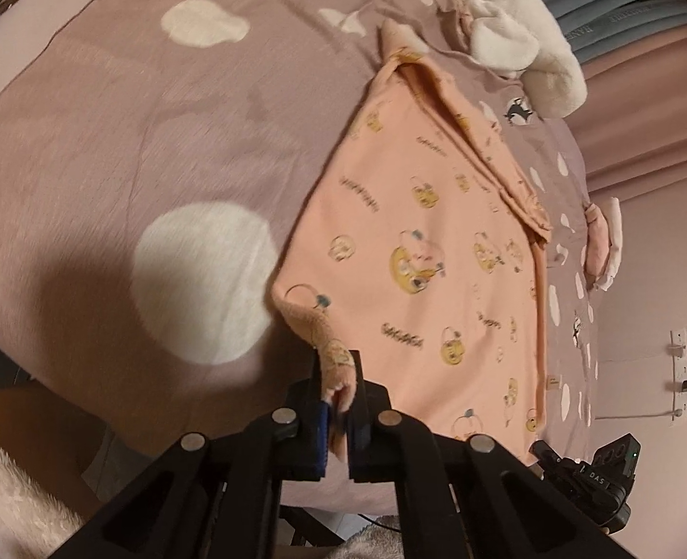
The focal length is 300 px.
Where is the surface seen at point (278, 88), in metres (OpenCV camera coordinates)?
(-0.041, -0.119, 0.154)

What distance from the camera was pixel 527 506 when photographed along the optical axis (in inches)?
1.79

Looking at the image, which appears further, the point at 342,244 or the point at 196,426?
the point at 342,244

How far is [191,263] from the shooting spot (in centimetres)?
10.9

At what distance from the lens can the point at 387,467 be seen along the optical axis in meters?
0.07

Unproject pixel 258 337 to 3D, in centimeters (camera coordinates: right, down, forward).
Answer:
(-3.6, 2.4, 12.0)

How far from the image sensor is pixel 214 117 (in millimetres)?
126

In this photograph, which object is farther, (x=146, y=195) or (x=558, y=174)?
(x=558, y=174)

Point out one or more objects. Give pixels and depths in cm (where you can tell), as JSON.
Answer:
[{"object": "peach garment", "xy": [419, 239], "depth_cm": 18.9}, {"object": "mauve bedspread", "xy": [101, 152]}, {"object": "white fluffy blanket", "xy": [524, 32]}]

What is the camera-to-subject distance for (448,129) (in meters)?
0.26

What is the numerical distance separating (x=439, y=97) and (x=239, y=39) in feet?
0.63

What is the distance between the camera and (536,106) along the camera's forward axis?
1.649 ft

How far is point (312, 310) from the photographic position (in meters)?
0.12

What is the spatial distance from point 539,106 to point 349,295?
720mm

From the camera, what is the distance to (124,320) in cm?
8.9

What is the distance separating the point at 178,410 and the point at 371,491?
122 millimetres

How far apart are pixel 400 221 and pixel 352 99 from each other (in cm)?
10.2

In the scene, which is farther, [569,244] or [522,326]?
[569,244]
